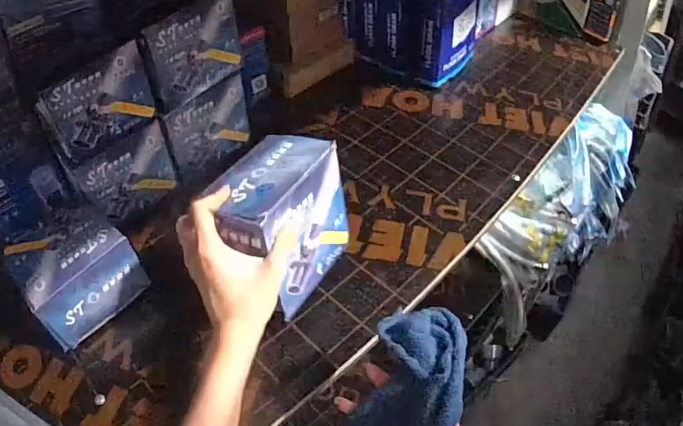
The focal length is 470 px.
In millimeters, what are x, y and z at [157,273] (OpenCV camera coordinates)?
(-212, 71, 509)

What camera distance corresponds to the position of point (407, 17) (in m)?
0.688

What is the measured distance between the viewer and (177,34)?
46.0 cm

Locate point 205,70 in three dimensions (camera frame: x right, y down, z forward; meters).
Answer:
(-0.156, -0.169, 0.515)

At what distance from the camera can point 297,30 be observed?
697 mm

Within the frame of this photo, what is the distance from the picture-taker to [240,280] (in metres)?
0.346

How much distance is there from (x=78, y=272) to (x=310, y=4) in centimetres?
54.6

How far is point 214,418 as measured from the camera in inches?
12.59

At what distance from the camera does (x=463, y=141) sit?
0.652 metres

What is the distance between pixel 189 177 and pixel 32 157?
0.685 feet

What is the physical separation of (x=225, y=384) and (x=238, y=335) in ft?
0.130

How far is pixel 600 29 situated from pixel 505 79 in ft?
1.122

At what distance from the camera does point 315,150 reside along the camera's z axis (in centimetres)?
41.6

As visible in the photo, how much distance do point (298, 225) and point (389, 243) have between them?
165 mm

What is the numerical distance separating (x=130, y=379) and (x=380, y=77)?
2.027ft

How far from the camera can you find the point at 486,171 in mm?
608

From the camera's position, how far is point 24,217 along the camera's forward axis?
49.5 centimetres

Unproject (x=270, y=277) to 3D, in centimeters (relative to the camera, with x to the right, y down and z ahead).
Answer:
(-5.5, 5.1, 36.0)
